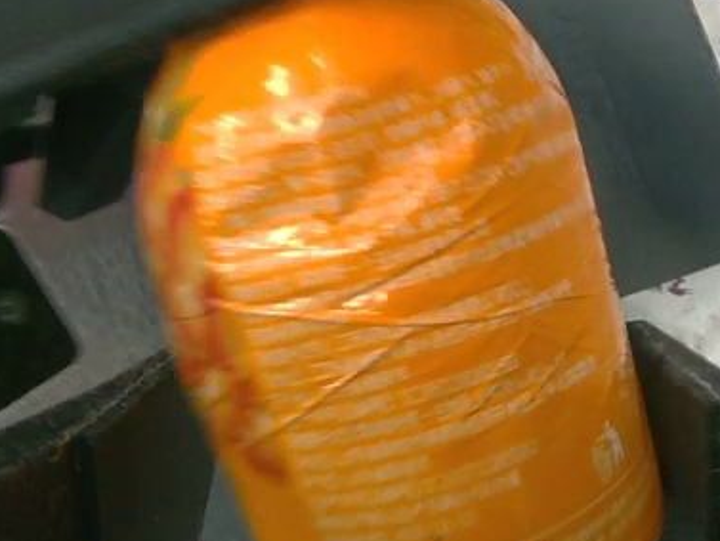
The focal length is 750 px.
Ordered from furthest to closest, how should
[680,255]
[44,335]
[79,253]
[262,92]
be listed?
[79,253] → [680,255] → [44,335] → [262,92]

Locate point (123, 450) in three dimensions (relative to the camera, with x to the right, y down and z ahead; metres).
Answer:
(-0.032, 0.024, 0.106)

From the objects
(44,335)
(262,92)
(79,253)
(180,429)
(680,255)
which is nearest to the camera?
(262,92)

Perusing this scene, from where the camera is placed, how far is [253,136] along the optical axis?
8.9 centimetres

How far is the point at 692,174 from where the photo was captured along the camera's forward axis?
0.977ft

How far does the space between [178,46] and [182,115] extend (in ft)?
0.036

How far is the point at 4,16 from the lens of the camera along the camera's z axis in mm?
97

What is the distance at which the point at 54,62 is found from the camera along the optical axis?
0.314 feet

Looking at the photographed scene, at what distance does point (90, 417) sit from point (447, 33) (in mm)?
67

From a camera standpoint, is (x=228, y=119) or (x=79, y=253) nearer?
(x=228, y=119)

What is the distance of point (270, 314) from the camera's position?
9.2cm

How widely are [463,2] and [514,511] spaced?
65mm

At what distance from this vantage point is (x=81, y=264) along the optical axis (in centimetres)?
57.1

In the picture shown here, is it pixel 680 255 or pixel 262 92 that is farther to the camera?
pixel 680 255

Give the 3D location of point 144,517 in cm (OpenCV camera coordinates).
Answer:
(-3.0, 3.5, 11.3)

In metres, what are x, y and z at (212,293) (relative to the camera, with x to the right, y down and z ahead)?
(-0.018, 0.003, 0.094)

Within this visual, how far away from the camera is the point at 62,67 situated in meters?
0.096

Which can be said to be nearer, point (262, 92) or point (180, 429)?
point (262, 92)

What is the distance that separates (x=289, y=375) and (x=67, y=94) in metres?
0.102

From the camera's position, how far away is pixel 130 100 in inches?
6.09

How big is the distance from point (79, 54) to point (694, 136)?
268mm

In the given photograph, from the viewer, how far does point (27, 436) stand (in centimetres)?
9.8
